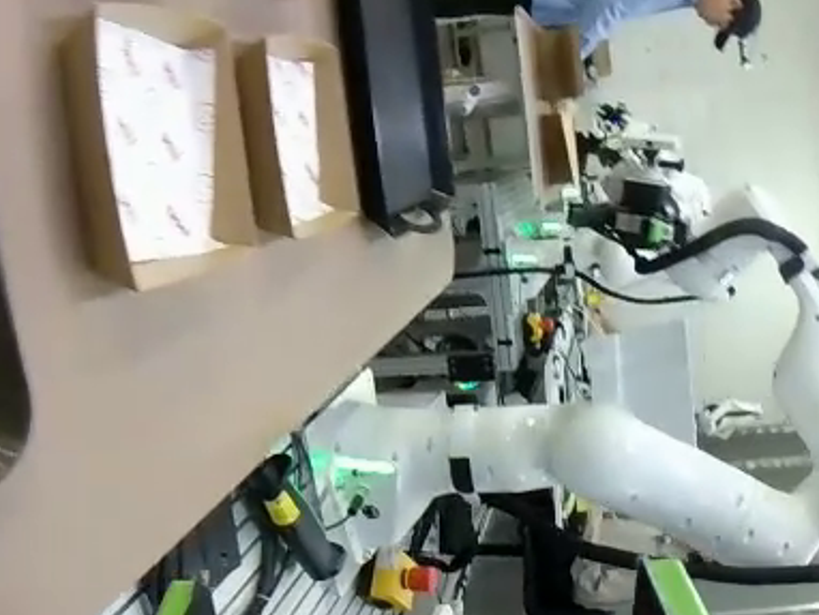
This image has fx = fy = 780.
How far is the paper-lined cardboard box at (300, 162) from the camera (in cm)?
62.6
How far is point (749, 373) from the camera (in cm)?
429.0
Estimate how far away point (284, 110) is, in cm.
60.0
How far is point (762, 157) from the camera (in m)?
4.456
